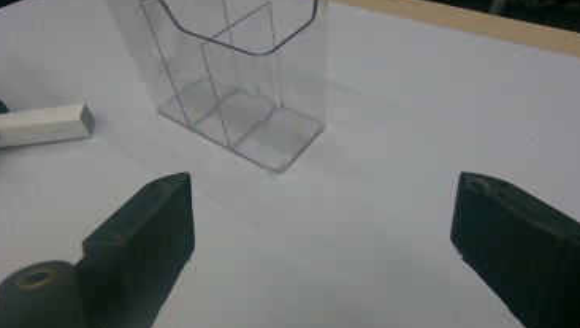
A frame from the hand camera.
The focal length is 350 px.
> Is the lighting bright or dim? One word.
Dim
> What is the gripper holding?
Nothing
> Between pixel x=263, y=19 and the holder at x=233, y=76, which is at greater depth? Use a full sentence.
Of pixel x=263, y=19 and the holder at x=233, y=76, the one sitting further away is pixel x=263, y=19.
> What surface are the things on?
They are on a plain white surface with a light wooden edge.
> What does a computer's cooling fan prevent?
Overheating of its parts
